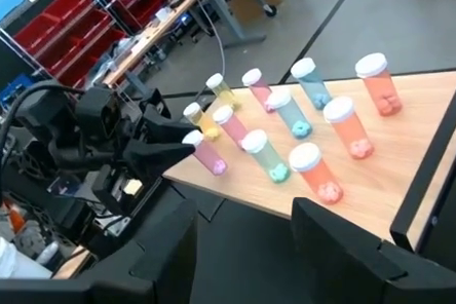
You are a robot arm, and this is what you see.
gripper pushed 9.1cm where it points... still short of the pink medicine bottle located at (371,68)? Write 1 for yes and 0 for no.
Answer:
1
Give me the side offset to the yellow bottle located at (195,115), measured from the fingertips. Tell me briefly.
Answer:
3.6cm to the left.
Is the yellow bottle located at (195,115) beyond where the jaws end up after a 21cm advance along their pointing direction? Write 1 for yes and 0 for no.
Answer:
1
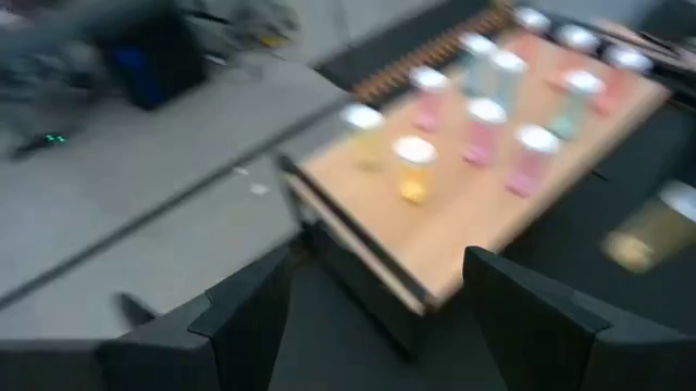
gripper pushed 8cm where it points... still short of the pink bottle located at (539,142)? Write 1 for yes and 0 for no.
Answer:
1
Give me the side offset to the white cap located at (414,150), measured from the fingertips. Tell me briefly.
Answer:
4.2cm to the right.
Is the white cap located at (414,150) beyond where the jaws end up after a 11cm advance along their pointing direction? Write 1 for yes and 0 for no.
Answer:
1
